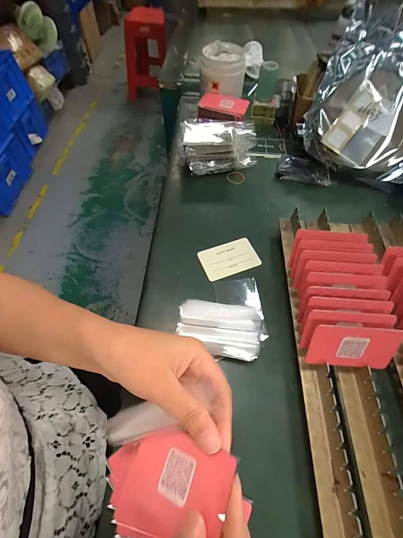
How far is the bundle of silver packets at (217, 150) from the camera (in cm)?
48.9
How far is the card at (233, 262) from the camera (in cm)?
39.1
